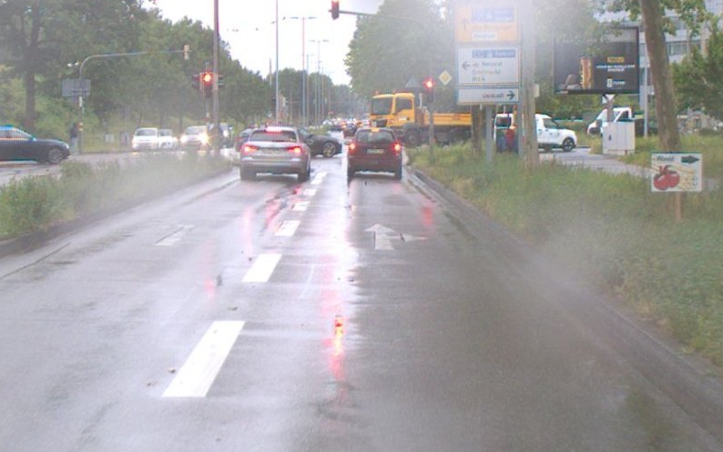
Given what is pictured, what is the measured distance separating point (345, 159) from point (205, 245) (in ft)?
87.2

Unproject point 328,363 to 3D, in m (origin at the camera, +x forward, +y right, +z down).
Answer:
(9.81, -0.22, 0.87)

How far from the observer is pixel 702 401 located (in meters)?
8.56

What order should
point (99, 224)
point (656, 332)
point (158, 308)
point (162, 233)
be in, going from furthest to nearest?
point (99, 224) → point (162, 233) → point (158, 308) → point (656, 332)

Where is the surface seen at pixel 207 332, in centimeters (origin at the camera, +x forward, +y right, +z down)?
(1095, -115, 75)

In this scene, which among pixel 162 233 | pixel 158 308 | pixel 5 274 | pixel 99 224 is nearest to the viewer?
pixel 158 308

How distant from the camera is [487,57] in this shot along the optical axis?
44406 mm

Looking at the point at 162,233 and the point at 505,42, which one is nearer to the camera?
the point at 162,233

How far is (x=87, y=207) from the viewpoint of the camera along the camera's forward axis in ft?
73.1

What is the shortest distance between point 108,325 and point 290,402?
11.6ft

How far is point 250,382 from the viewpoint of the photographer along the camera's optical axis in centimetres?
899

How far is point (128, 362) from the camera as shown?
31.5ft

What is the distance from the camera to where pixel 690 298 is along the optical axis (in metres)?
9.89

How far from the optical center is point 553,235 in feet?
53.8

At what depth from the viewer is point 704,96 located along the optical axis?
146 feet

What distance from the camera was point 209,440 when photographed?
289 inches

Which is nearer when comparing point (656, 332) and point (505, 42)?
point (656, 332)

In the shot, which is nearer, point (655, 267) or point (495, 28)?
point (655, 267)

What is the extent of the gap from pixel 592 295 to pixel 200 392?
206 inches

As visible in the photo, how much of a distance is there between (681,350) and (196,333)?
3.60m

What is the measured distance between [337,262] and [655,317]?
112 ft

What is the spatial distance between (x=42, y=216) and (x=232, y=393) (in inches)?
442

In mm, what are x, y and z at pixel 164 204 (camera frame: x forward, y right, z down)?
(27747, -3728, -390)
